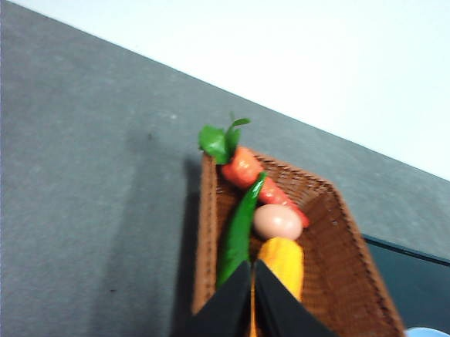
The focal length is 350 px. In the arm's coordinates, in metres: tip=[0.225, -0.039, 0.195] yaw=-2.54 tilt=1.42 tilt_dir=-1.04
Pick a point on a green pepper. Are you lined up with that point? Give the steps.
Green pepper: at (234, 254)
Spot straight below the gripper: below the image
Offset right in the image ≈ 0.037 m
Offset up in the image ≈ 0.158 m
Image right, in the arm's axes = (cos(yaw), sin(yaw)) = (cos(-2.54), sin(-2.54)) = (-0.824, -0.566)
Image up, in the arm's axes = (-sin(yaw), cos(yaw)) = (0.566, -0.824)
Move = offset right × image right + offset up × image up = 0.037 × (-0.824, -0.566) + 0.158 × (0.566, -0.824) = (0.059, -0.151) m
Goal = tip + move = (0.225, -0.039) + (0.059, -0.151) = (0.284, -0.190) m
Distance to move = √(0.059² + (-0.151)²) = 0.162 m
Lined up (within 0.02 m)? 0.162 ≥ 0.02, so no
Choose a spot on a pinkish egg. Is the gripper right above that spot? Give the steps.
Pinkish egg: at (275, 220)
Spot straight below the gripper: below the image
Offset right in the image ≈ 0.080 m
Offset up in the image ≈ 0.228 m
Image right, in the arm's axes = (cos(yaw), sin(yaw)) = (cos(-2.54), sin(-2.54)) = (-0.824, -0.566)
Image up, in the arm's axes = (-sin(yaw), cos(yaw)) = (0.566, -0.824)
Move = offset right × image right + offset up × image up = 0.080 × (-0.824, -0.566) + 0.228 × (0.566, -0.824) = (0.063, -0.233) m
Goal = tip + move = (0.225, -0.039) + (0.063, -0.233) = (0.288, -0.272) m
Distance to move = √(0.063² + (-0.233)²) = 0.241 m
Lined up (within 0.02 m)? 0.241 ≥ 0.02, so no
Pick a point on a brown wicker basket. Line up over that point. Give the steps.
Brown wicker basket: at (345, 294)
Spot straight below the gripper: below the image
Offset right in the image ≈ 0.169 m
Offset up in the image ≈ 0.170 m
Image right, in the arm's axes = (cos(yaw), sin(yaw)) = (cos(-2.54), sin(-2.54)) = (-0.824, -0.566)
Image up, in the arm's axes = (-sin(yaw), cos(yaw)) = (0.566, -0.824)
Move = offset right × image right + offset up × image up = 0.169 × (-0.824, -0.566) + 0.170 × (0.566, -0.824) = (-0.043, -0.236) m
Goal = tip + move = (0.225, -0.039) + (-0.043, -0.236) = (0.182, -0.275) m
Distance to move = √((-0.043)² + (-0.236)²) = 0.240 m
Already lined up (within 0.02 m)? 0.240 ≥ 0.02, so no
